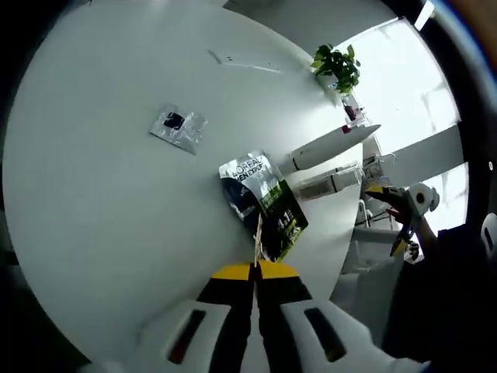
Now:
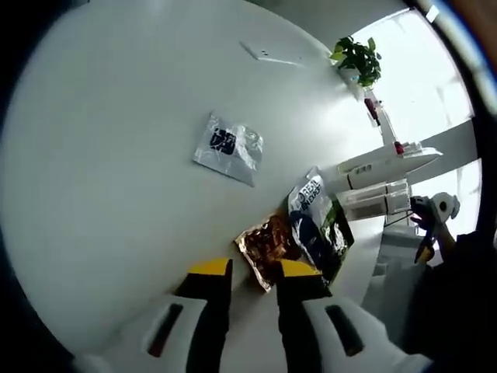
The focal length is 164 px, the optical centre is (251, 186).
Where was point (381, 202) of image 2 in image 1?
[327, 180]
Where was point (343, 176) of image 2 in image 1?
[290, 158]
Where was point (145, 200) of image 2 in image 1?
[113, 154]
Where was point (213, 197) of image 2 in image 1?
[159, 157]
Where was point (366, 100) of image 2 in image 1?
[347, 107]
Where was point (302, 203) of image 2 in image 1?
[240, 174]
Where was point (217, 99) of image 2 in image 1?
[177, 93]
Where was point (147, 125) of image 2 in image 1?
[124, 108]
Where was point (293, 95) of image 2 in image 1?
[249, 93]
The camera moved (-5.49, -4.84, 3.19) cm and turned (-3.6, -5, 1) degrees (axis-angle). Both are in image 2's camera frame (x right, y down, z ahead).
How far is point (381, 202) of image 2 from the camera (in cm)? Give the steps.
Same point in image 1: (327, 180)
Lens distortion: too large to triangulate
Estimated depth ~ 18.1 cm
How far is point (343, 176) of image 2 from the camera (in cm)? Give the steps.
Same point in image 1: (290, 158)
Lens distortion: too large to triangulate
Estimated depth ~ 22.2 cm
